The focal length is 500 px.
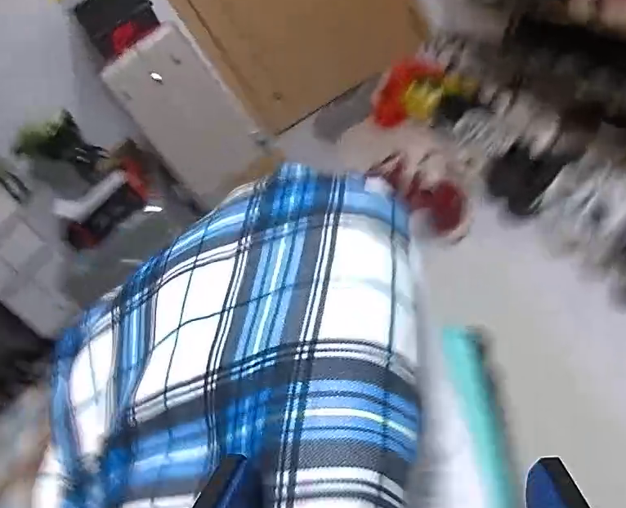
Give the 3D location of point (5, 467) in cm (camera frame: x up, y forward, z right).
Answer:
(-32.6, 68.4, -53.6)

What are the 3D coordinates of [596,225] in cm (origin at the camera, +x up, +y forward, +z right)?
(6.8, 86.1, 53.5)

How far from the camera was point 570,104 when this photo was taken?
44.14 inches

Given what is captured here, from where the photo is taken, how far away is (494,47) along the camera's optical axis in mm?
1483

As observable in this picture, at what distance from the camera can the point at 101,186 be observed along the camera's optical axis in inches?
52.94

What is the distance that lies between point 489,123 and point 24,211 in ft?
4.873

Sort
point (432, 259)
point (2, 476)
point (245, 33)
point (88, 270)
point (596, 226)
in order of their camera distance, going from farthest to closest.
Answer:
point (245, 33)
point (88, 270)
point (432, 259)
point (596, 226)
point (2, 476)

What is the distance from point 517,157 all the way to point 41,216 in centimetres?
152.8

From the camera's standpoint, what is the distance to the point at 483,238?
1096 millimetres

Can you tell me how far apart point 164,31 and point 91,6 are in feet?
0.907

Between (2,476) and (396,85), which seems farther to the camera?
(396,85)

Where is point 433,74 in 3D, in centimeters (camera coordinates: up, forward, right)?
(58.3, 152.2, 36.3)

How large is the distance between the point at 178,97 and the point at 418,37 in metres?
1.059

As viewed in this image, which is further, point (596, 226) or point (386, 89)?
point (386, 89)

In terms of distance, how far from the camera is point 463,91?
54.27 inches

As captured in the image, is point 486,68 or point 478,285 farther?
point 486,68

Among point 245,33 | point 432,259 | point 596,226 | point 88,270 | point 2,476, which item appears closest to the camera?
point 2,476

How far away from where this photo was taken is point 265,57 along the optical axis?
6.099 ft

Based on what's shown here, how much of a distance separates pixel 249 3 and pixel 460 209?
1.186 meters

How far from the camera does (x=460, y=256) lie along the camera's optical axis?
1097 millimetres

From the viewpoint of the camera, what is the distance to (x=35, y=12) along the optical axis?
5.045 feet

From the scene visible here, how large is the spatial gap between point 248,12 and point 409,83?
0.688m

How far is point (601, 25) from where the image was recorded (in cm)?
73.4
